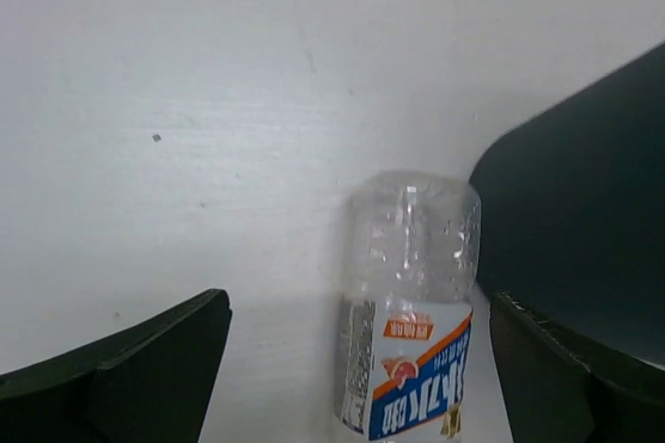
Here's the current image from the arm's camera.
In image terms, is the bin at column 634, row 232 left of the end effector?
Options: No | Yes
No
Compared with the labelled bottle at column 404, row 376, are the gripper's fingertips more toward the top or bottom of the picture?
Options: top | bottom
top
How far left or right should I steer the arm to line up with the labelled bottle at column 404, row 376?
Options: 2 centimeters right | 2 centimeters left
2 centimeters right
